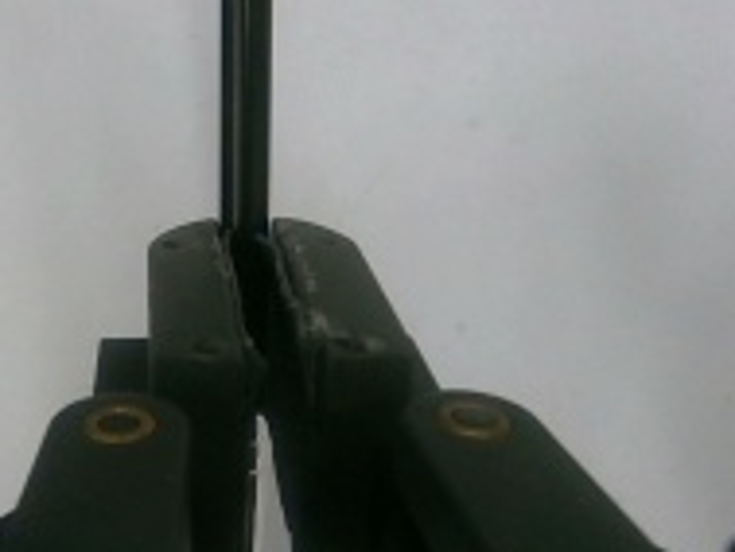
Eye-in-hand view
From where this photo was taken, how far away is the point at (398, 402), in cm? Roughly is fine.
8
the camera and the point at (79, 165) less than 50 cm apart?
yep
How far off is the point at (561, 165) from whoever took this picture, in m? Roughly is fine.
0.20
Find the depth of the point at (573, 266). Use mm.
196
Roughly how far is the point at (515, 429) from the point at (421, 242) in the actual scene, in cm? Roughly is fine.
12
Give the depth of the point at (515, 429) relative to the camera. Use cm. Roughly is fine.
8
